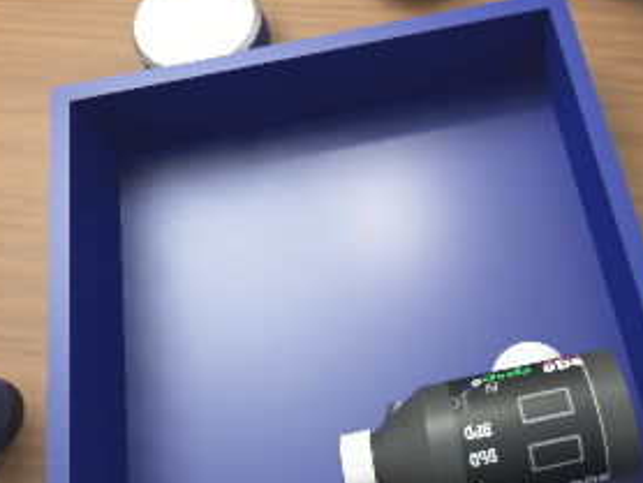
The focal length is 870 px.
range the can near x=197, y=19 to the spot at x=297, y=343 (mm): 219
the can near x=197, y=19 observed depth (mm): 565
closer to viewer the spot at x=597, y=421 vs the spot at x=232, y=387: spot at x=597, y=421
camera depth of the spot at x=385, y=149 (mm): 543
estimated depth of the spot at x=449, y=264 (mm): 508
